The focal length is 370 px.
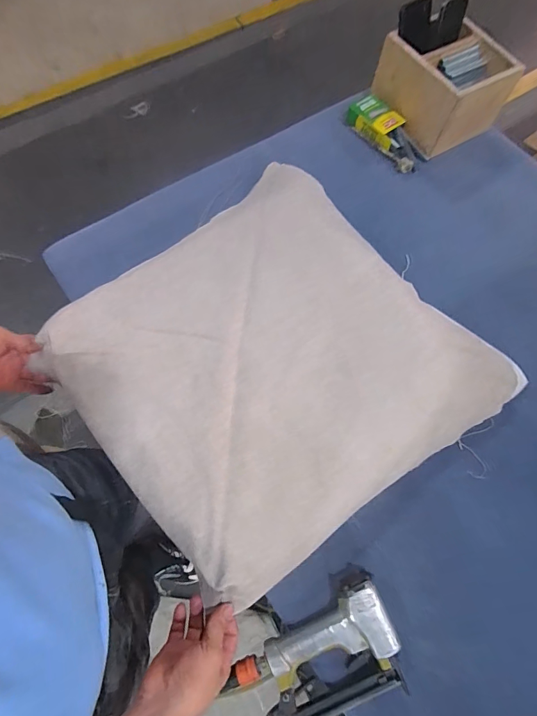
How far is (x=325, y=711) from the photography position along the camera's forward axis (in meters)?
0.45

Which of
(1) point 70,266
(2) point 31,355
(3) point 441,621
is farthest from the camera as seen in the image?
(1) point 70,266

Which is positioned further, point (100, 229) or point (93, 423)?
point (100, 229)

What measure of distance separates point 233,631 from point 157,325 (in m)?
0.44

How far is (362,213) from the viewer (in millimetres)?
763

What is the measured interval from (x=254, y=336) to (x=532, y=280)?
1.879 feet

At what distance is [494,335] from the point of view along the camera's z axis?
68.6 centimetres

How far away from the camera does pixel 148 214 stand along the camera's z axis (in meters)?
0.74

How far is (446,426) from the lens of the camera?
21.54 inches

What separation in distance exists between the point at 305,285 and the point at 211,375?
0.22m

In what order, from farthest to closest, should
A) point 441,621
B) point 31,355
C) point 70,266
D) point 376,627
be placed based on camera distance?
1. point 70,266
2. point 31,355
3. point 441,621
4. point 376,627

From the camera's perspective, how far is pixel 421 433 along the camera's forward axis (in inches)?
20.75

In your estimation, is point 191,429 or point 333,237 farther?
point 333,237

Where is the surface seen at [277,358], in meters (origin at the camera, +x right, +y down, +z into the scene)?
(0.012, 0.003, 0.558)

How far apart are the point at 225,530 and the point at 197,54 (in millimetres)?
2583

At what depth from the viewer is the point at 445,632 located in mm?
507

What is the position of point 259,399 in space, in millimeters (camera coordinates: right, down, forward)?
(-14, 60, 531)

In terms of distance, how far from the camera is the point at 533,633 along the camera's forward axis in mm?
511

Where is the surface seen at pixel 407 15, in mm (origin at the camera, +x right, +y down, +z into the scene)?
(271, -667, 756)

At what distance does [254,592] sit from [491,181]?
909 mm

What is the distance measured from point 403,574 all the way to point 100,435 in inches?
18.88

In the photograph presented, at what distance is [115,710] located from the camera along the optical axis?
42.1cm

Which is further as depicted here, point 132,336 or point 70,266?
point 70,266
